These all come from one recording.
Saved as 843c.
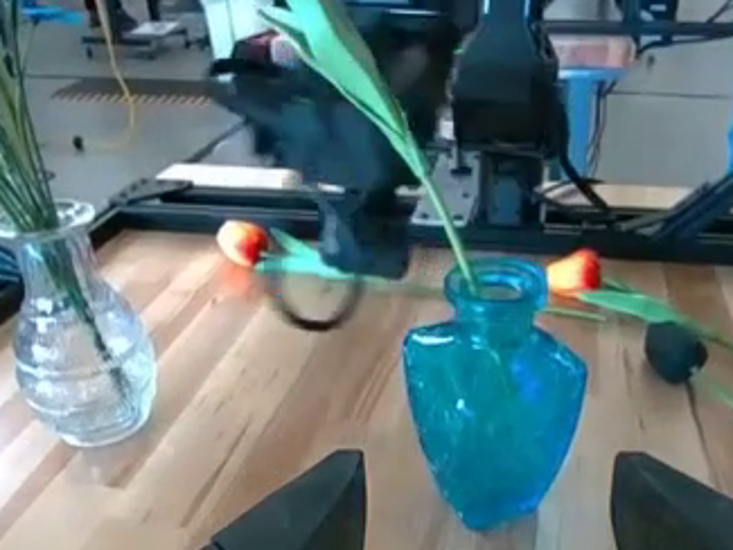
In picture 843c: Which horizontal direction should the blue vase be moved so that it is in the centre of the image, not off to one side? left
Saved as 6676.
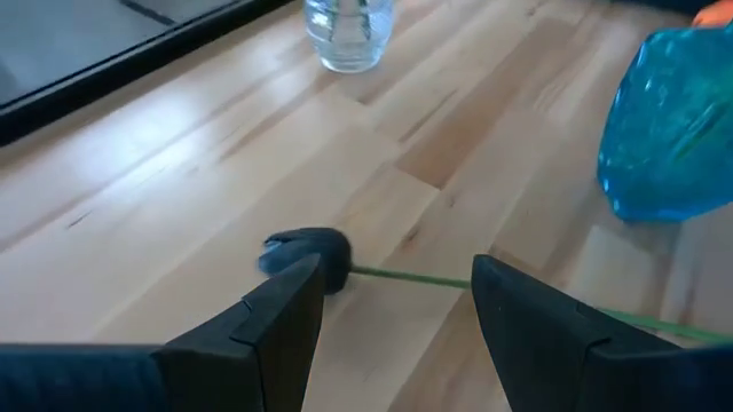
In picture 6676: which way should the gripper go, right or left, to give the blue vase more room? left
